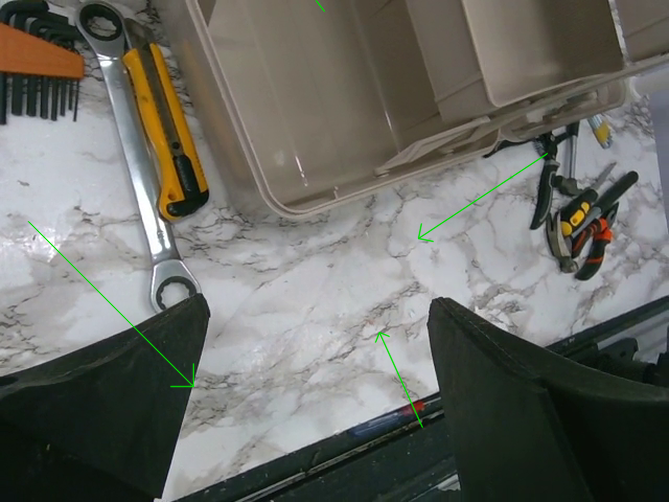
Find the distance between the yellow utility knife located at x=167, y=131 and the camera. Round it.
around 12 inches
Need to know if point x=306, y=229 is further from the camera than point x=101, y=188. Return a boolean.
true
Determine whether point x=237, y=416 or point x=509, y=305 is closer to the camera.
point x=237, y=416
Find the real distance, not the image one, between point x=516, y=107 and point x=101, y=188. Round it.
around 12 inches
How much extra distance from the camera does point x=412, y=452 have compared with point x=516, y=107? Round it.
around 4 inches
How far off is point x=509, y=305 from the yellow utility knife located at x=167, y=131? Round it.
around 16 inches
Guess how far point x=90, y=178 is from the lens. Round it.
around 11 inches
